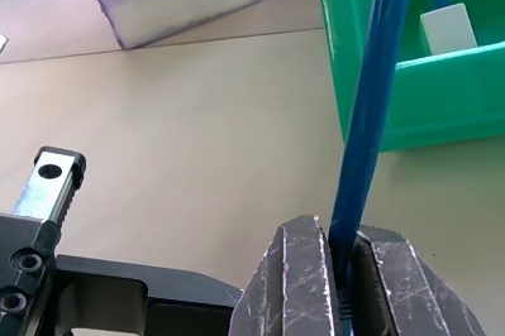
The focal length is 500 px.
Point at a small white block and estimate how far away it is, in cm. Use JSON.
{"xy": [446, 25], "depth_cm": 18.8}
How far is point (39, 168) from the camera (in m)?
0.131
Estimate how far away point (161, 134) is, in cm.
26.4
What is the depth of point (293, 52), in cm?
27.6
